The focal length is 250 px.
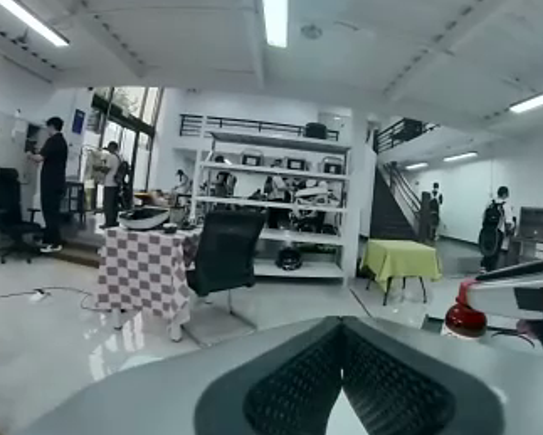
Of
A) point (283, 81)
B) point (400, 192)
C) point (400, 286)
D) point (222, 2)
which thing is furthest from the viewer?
point (400, 192)

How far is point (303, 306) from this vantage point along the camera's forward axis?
8.595ft

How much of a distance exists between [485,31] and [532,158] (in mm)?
3284

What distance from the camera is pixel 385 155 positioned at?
5.409 meters

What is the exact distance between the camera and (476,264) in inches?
148.87

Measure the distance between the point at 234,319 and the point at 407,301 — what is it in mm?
1943

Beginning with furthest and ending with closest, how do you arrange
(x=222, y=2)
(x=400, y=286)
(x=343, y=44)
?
(x=400, y=286) > (x=343, y=44) > (x=222, y=2)

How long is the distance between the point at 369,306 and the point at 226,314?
1479mm

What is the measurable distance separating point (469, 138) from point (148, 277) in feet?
18.534

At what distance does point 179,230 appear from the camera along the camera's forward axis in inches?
78.81

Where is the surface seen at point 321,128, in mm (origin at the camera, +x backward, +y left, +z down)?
(-3127, -618, -1158)

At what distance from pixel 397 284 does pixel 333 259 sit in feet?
3.376

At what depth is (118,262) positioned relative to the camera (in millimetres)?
1821

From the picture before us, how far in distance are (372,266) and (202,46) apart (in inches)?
137.93

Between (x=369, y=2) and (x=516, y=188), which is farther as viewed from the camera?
(x=516, y=188)

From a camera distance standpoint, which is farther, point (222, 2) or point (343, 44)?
point (343, 44)

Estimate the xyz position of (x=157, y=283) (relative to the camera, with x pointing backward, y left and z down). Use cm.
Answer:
(-180.1, 81.2, 45.7)

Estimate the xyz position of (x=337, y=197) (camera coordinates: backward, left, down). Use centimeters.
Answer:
(-380.8, -99.3, -30.9)

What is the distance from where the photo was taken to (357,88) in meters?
3.474

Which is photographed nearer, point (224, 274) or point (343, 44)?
point (224, 274)

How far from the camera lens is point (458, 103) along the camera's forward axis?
3.056 m

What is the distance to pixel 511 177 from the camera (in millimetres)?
3499

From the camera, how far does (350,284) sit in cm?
330.8
